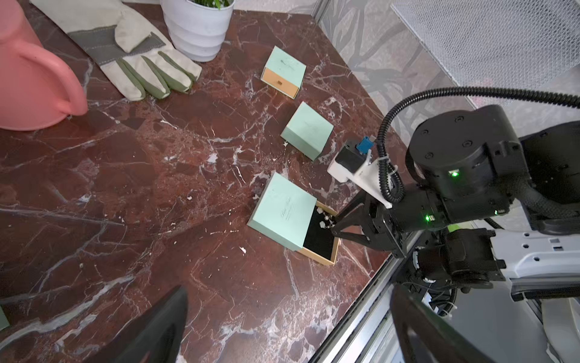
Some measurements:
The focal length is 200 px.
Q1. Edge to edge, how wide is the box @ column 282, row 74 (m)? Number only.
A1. 0.092

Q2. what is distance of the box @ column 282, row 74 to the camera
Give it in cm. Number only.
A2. 47.8

